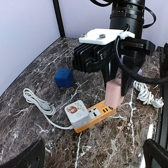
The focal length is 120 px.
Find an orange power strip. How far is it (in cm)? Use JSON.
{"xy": [99, 112], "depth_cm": 37.8}
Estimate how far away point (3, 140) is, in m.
0.343
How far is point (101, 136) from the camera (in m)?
0.354
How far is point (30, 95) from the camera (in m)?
0.458
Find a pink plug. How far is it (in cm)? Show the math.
Pixel: (113, 93)
Opposite edges: (113, 108), (116, 78)
Apparent size = √((116 - 113)² + (108 - 78)²) = 30 px
Physical size ≈ 5.4 cm
Depth = focal length · physical size / apparent size = 120 · 5.4 / 30 = 21.6 cm
